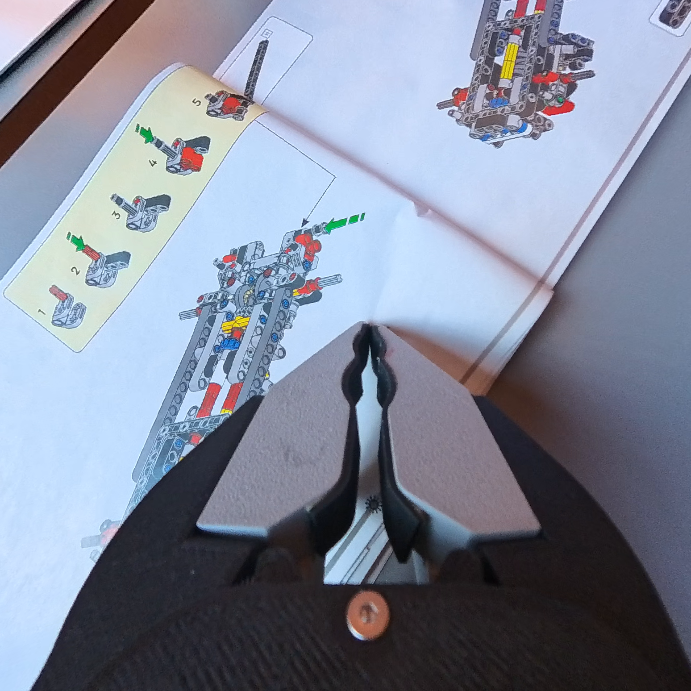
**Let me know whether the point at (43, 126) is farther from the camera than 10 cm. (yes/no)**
Yes.

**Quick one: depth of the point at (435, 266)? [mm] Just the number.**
142

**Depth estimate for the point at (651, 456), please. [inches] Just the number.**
5.1

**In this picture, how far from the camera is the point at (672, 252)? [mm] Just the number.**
146

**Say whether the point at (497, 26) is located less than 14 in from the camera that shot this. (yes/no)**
Yes.

